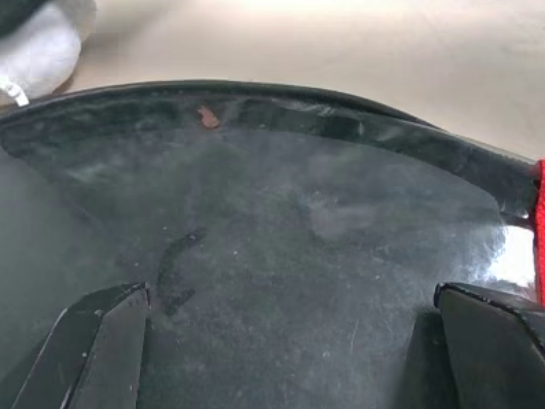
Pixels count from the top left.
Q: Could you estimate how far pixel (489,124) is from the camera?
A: Depth: 18.0 centimeters.
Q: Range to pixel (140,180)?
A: It's roughly 13.6 centimeters from the lens.
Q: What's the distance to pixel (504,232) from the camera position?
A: It's about 12.6 centimeters away.
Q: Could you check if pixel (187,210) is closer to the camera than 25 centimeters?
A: Yes
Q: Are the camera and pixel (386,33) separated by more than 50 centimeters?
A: No
